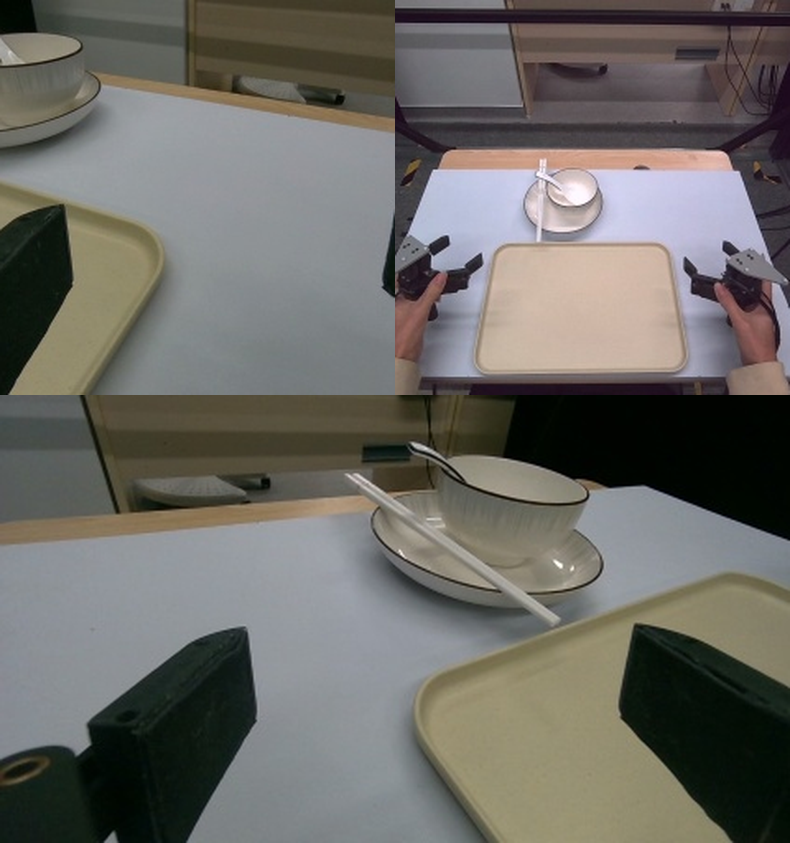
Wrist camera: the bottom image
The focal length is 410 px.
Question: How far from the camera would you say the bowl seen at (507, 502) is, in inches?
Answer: 10.5 in.

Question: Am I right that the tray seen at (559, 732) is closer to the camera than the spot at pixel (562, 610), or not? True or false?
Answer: True.

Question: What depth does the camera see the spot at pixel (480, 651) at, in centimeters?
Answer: 25.0 cm.

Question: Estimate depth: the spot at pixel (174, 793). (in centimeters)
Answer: 6.3 cm.

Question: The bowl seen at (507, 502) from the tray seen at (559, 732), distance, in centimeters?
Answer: 14.8 cm.

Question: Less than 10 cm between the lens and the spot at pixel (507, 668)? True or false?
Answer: False.

